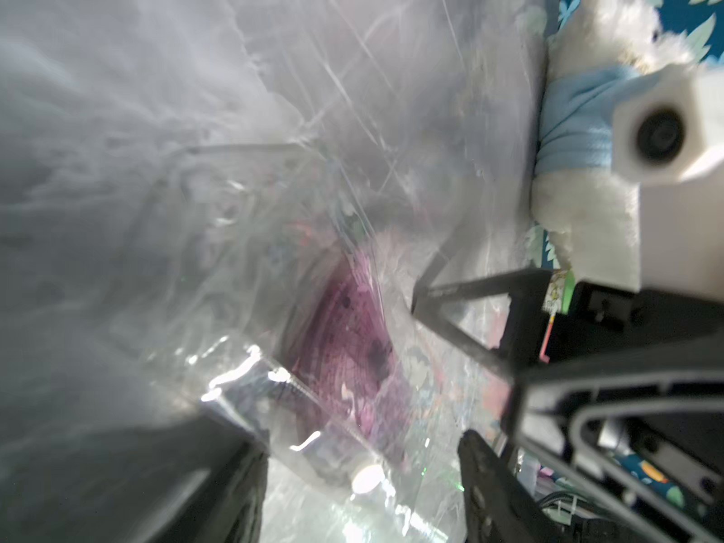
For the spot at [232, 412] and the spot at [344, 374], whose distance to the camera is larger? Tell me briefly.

It would be the spot at [344, 374].

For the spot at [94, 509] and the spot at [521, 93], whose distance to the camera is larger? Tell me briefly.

It would be the spot at [521, 93].

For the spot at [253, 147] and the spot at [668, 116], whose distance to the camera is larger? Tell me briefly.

It would be the spot at [668, 116].

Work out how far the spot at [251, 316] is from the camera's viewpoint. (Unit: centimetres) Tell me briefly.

Estimated at 9.0cm.

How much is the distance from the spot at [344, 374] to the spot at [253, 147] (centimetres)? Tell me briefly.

roughly 8.5cm

